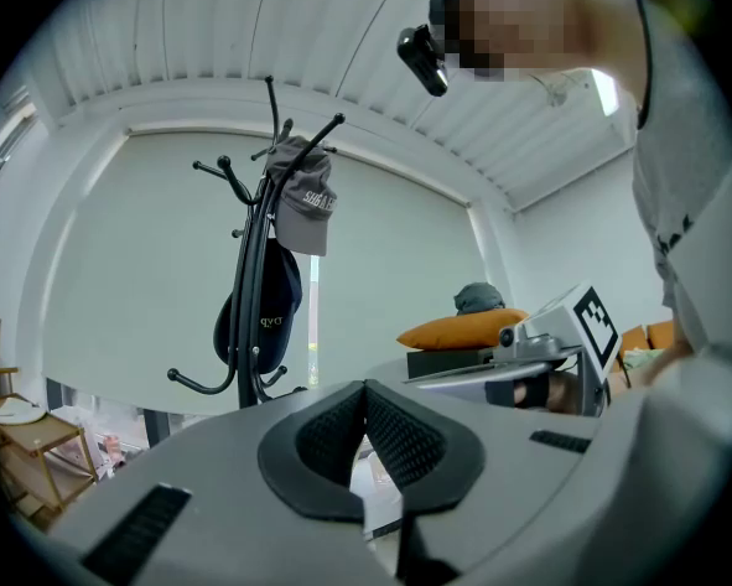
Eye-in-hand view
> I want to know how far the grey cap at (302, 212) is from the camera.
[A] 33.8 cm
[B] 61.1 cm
A
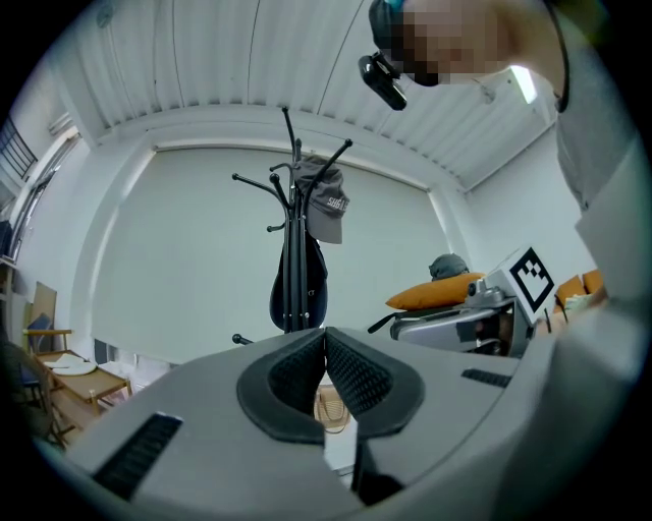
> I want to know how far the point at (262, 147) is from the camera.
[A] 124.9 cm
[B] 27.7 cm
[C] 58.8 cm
A
